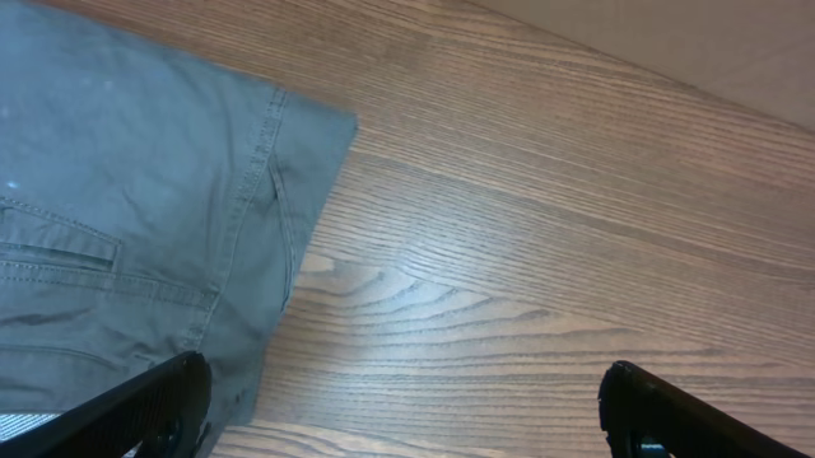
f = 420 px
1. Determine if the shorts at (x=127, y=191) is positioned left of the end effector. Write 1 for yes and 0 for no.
1
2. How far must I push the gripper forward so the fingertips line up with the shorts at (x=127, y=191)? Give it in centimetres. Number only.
16.9
